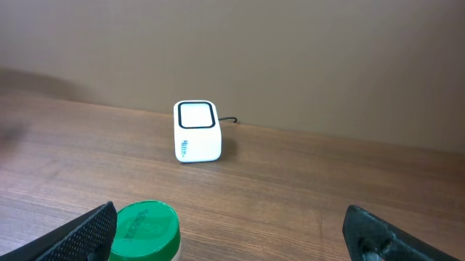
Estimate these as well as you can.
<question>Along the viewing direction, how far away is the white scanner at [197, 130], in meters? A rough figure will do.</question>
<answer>0.45 meters.</answer>
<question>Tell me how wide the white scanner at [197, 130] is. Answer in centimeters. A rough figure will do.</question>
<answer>9 centimeters.</answer>
